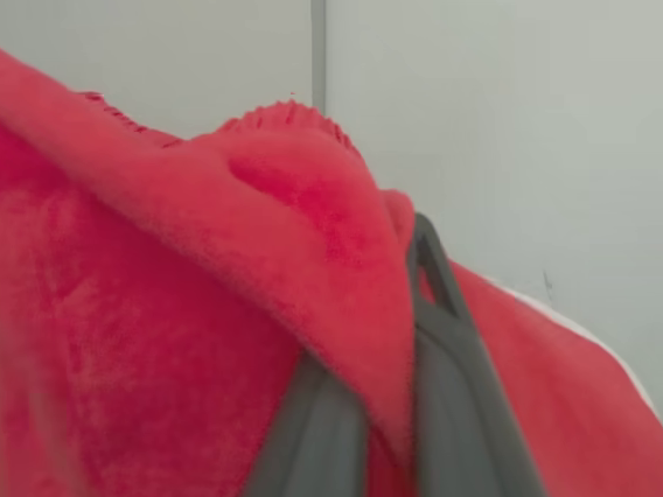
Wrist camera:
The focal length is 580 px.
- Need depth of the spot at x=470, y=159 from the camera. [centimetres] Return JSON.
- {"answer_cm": 89}
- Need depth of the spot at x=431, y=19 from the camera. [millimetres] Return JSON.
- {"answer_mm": 883}
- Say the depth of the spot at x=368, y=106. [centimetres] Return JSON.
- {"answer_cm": 104}
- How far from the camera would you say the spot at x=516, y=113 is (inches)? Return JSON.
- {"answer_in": 32}
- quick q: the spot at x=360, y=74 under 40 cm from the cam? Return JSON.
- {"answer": false}
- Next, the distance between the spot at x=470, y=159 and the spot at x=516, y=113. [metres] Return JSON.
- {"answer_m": 0.11}
